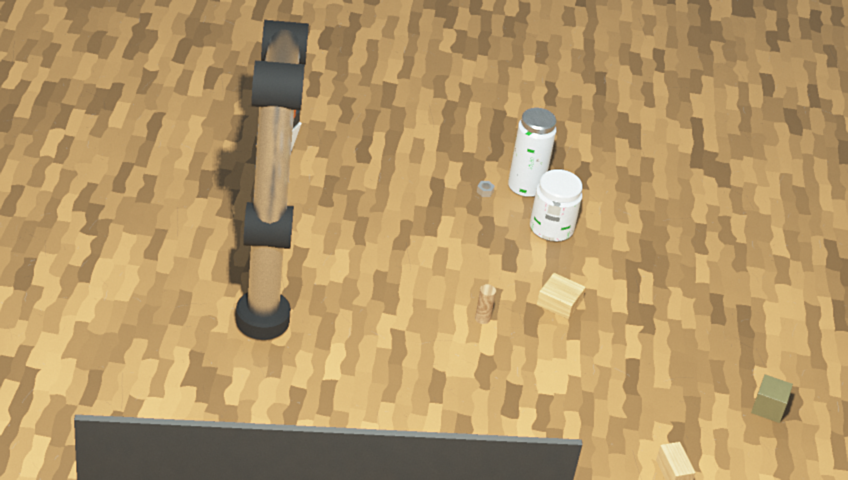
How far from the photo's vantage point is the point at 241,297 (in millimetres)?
2564

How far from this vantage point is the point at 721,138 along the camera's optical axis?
3.052 metres

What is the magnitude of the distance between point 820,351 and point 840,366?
0.132 ft

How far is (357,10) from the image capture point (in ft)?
10.589

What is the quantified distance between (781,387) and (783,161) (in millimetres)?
619

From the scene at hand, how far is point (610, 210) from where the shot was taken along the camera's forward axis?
9.405ft

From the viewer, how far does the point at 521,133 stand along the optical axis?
279.1 centimetres

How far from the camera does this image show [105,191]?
276.1 centimetres

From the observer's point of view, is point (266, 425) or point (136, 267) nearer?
point (266, 425)

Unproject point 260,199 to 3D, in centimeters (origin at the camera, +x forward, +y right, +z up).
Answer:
(239.6, -23.4, 5.8)

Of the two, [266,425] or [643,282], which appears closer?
[266,425]

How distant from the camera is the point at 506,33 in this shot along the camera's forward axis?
3225 mm

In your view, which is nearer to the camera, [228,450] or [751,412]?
[228,450]

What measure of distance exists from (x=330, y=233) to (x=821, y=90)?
1.054 meters

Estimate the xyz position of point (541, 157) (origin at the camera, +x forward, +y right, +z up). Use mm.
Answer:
(2807, 197, 138)

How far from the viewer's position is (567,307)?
2.642 metres

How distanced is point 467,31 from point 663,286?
2.429ft
